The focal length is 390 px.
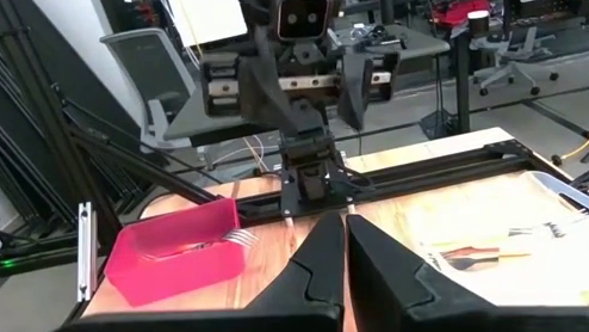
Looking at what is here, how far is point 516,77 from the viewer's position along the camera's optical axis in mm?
3294

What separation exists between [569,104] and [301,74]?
3200 mm

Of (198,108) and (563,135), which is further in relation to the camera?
(563,135)

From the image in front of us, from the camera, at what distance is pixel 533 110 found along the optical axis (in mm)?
2832

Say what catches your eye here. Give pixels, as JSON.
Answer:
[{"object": "red bin", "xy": [174, 253]}]

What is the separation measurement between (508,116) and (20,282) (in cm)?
338.0

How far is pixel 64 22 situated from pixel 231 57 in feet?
10.765

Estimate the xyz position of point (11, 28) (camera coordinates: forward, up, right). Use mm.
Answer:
(528, 184, -378)

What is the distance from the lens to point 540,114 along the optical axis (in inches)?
108.04

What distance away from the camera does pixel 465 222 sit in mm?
548

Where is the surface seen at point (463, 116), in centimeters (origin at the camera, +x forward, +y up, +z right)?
(264.5, 34.9, 119.1)

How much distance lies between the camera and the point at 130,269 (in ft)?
1.724

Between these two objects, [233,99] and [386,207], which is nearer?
[233,99]

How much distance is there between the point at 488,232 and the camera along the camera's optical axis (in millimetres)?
469

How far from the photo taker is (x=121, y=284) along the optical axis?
1.730 ft

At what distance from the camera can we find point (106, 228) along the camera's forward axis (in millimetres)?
661

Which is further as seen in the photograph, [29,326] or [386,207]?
[29,326]

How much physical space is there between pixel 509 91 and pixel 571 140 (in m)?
1.022
